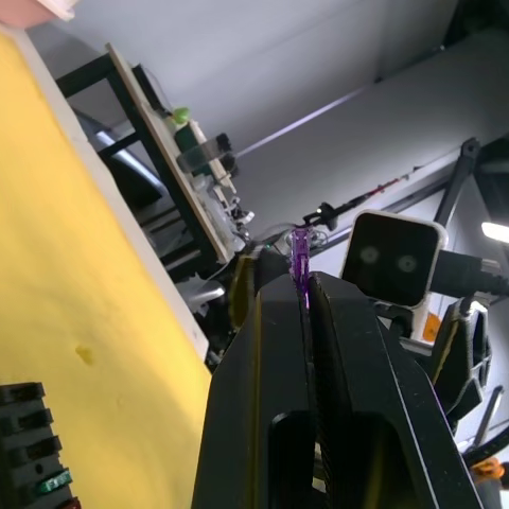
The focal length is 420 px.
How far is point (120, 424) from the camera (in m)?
0.33
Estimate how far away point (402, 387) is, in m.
0.06
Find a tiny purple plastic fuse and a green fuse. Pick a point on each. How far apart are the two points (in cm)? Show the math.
Tiny purple plastic fuse: at (300, 235), depth ≈ 10.5 cm
Green fuse: at (60, 479), depth ≈ 19.5 cm
Gap in the image plane ≈ 15.4 cm
Depth gap = 19.5 - 10.5 = 9.0 cm
Straight-line distance = √(gap in the image plane² + depth gap²) = √(15.4² + 9.0²) = 17.8 cm
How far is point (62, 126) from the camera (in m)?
0.55
